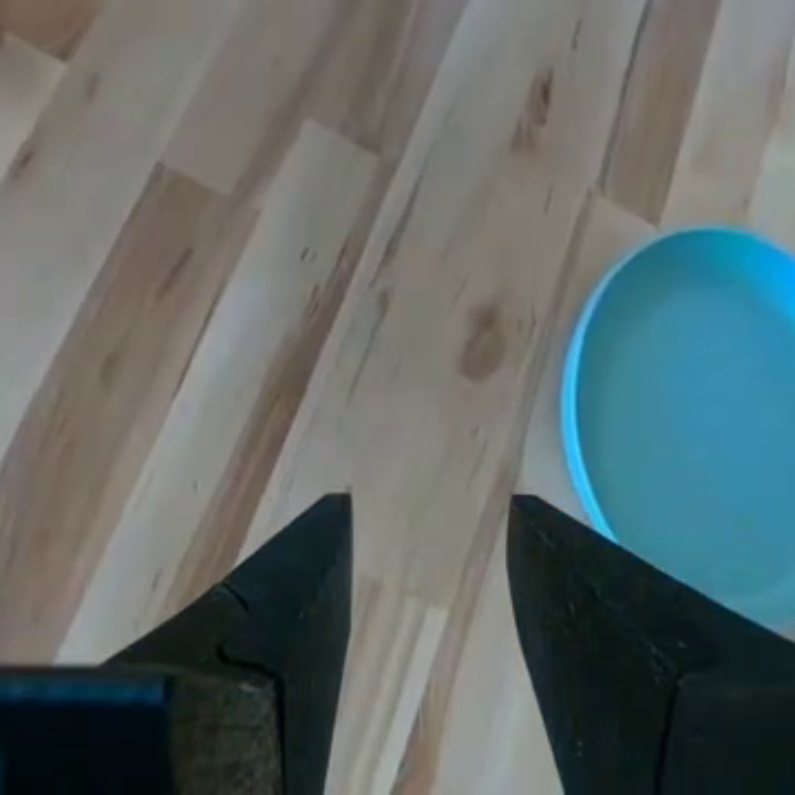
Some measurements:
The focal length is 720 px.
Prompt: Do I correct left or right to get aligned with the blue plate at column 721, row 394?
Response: right

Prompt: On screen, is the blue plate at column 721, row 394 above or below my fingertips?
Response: above

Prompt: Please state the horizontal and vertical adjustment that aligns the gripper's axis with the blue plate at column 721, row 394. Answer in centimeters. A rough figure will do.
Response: right: 16 cm, then down: 6 cm

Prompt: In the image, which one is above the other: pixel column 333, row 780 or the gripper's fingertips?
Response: the gripper's fingertips

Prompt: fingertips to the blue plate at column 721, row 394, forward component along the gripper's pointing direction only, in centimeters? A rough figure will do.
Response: 24 cm

